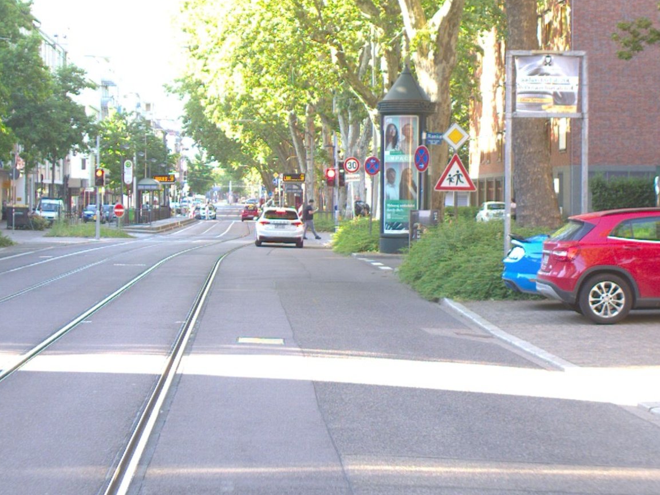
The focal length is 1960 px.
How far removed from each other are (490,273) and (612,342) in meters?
8.55

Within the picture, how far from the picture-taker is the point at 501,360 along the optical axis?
66.8 ft

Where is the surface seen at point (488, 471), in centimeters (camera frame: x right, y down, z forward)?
(91, 129, 1136)

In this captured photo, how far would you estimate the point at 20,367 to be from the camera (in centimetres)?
1775

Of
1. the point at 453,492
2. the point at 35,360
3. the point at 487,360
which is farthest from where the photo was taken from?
the point at 487,360

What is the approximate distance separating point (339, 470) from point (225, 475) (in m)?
0.72

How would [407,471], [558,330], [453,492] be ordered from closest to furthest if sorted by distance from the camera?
[453,492] < [407,471] < [558,330]

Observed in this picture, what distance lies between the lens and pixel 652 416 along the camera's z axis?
15497mm

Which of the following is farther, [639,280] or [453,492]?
[639,280]

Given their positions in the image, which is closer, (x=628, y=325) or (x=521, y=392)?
(x=521, y=392)

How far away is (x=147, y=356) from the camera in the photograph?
19138 mm

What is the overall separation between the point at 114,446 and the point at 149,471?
1.23 meters

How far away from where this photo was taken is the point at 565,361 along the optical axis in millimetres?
20829

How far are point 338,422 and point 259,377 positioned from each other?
10.7ft

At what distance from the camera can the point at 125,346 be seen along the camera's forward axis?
66.0ft

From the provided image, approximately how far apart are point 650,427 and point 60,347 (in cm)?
759

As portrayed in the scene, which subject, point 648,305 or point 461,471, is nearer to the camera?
point 461,471

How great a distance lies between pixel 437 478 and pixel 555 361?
1026 centimetres

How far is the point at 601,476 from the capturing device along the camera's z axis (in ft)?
37.8

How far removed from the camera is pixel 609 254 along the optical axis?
84.8 feet

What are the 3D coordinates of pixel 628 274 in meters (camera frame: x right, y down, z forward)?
(3.94, 0.35, 26.02)

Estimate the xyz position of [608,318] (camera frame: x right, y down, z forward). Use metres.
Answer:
(3.66, 0.93, 25.96)

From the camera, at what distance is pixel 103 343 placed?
68.6 ft
